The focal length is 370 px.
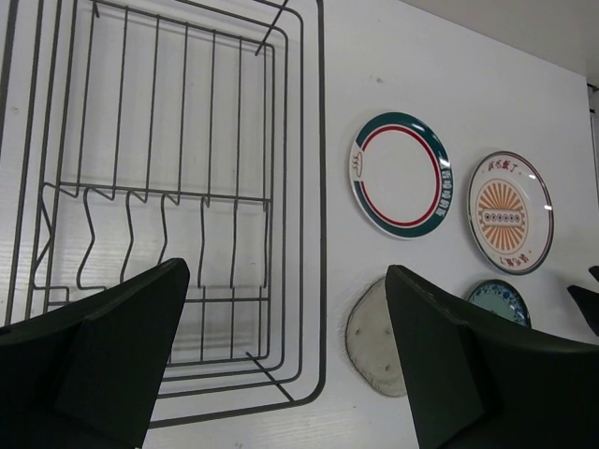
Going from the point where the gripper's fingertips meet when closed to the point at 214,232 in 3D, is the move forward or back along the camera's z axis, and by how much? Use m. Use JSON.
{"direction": "forward", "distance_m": 0.255}

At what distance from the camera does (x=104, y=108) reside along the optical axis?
372mm

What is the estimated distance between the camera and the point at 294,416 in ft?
1.37

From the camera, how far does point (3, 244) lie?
324 mm

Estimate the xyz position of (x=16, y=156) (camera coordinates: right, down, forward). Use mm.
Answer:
(-262, -66, 336)

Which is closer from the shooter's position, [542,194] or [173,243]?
[173,243]

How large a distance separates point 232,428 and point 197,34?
44.3 cm

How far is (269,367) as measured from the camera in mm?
413

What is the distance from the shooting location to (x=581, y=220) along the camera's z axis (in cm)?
68.8

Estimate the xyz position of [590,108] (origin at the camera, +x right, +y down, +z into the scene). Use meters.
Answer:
(0.602, -0.248, 0.753)

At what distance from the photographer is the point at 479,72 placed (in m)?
0.62

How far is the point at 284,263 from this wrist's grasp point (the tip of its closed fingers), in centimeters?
28.6

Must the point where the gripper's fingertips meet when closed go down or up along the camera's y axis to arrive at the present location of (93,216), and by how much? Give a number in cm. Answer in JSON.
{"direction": "up", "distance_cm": 2.8}

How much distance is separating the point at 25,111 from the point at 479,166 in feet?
1.95

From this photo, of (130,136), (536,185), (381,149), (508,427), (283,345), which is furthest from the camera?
(536,185)

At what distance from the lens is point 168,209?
0.39 metres

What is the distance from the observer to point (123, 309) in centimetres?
9.8

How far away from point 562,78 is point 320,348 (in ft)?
2.40

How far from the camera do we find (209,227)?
0.40 metres

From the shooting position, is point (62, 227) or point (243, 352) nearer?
point (62, 227)

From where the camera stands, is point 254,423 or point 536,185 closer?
point 254,423

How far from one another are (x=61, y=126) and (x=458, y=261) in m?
0.53

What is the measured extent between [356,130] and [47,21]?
1.188 feet

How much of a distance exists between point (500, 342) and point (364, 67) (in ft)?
1.70

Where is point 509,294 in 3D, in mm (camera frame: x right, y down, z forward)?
(328, 104, 569)

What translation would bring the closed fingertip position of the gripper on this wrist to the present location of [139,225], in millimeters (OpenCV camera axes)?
(-156, -19, 223)

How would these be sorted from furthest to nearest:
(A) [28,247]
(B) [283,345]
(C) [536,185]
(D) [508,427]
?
(C) [536,185] > (B) [283,345] > (A) [28,247] > (D) [508,427]
